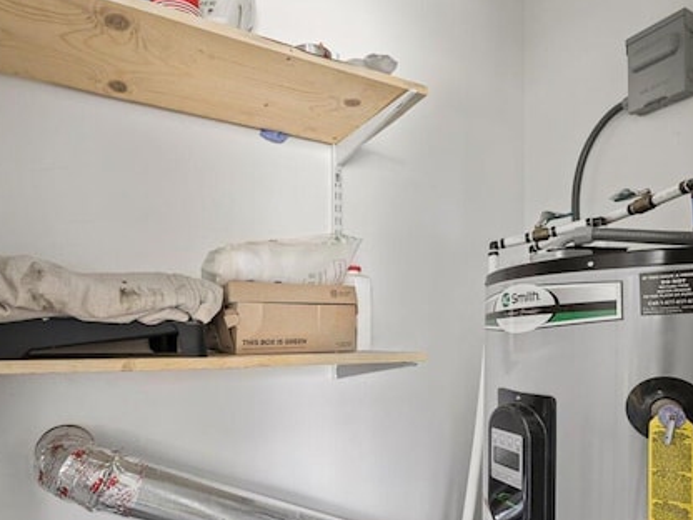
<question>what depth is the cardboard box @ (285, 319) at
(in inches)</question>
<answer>44.3 inches.</answer>
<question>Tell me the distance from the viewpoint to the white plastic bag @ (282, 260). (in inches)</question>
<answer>45.5 inches.</answer>
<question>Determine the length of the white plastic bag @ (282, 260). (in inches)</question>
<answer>11.6 inches.</answer>
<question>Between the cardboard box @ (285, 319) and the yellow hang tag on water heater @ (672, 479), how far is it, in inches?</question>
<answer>25.8 inches.</answer>
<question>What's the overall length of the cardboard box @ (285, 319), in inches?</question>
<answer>10.5 inches.</answer>
